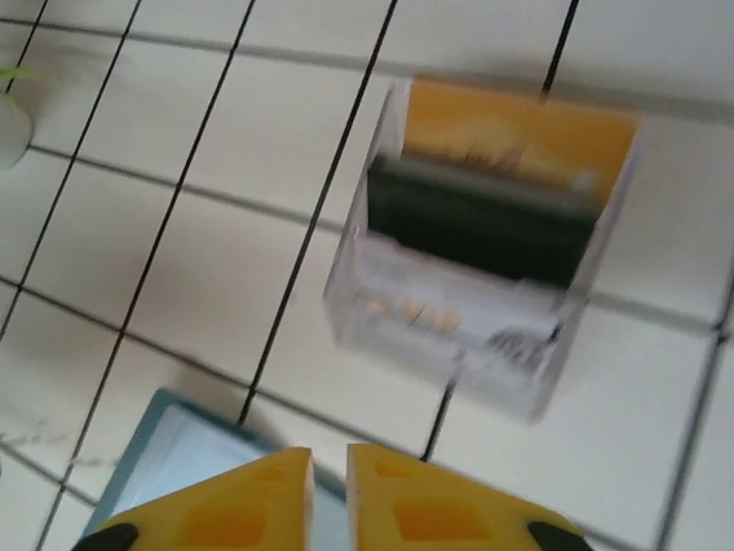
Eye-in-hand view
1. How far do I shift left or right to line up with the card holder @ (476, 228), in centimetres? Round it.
Right by 6 cm.
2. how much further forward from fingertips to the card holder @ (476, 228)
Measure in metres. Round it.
0.13 m.
